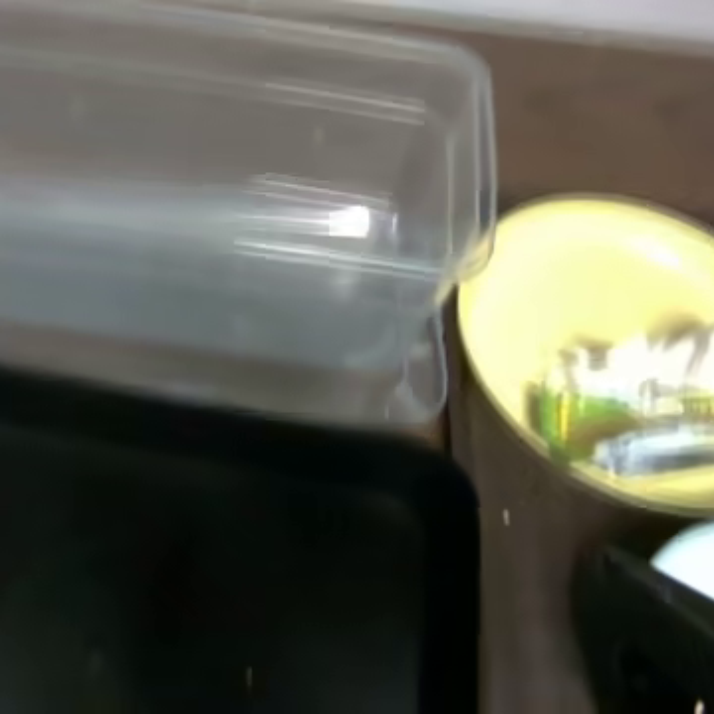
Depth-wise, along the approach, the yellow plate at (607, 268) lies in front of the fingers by 11.0 in.
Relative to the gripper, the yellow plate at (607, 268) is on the right.
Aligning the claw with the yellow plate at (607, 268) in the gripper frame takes 7.5 in to the right and 1.7 in down.
